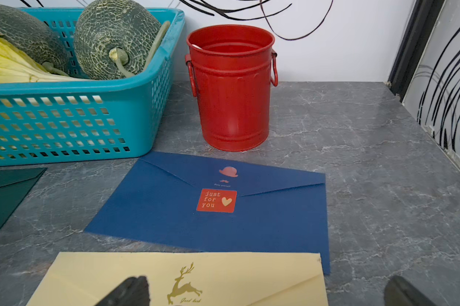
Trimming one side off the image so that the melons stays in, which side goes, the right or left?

right

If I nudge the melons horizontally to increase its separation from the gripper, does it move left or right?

left

